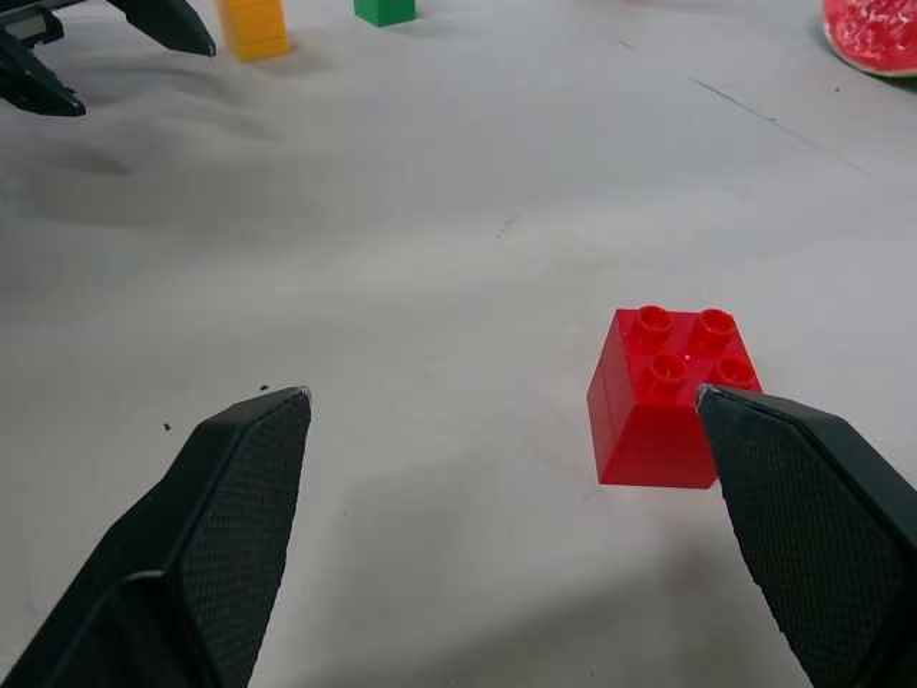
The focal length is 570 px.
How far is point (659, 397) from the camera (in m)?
0.121
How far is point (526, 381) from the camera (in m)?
0.161
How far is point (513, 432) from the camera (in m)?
0.149
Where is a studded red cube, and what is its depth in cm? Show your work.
Pixel: (661, 351)
Edge pixels: (669, 486), (677, 313)
Size in the image = sqrt((677 - 669)^2 + (486 - 313)^2) = 173 px
True size: about 4.2 cm
Distance from the camera = focal length * true size / size in the image = 570 * 4.2 / 173 = 13.8 cm
